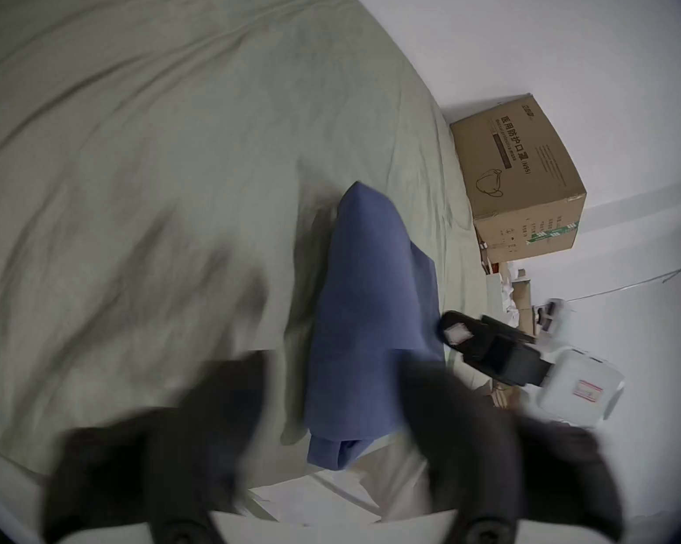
Taking 30 cm as the threshold, is the cardboard box seen at [517, 185] beyond it from the camera? Write 1 for yes and 0 for no.
Answer: 1
what is distance between the spot at pixel [170, 316] and the cardboard box seen at [517, 185]
(Unit: centimetres)
Answer: 109
I'd like the distance from the camera to the spot at pixel [531, 164]. (Unit: centimetres)
Answer: 75
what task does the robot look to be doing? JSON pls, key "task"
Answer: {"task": "handling or folding a piece of blue cloth"}
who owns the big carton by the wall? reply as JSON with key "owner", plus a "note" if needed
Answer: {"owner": null, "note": "can't tell from the photo"}
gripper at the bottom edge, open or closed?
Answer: It's open, with a gap between the fingers.
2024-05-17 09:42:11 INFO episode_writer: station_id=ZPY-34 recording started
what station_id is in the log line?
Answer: ZPY-34
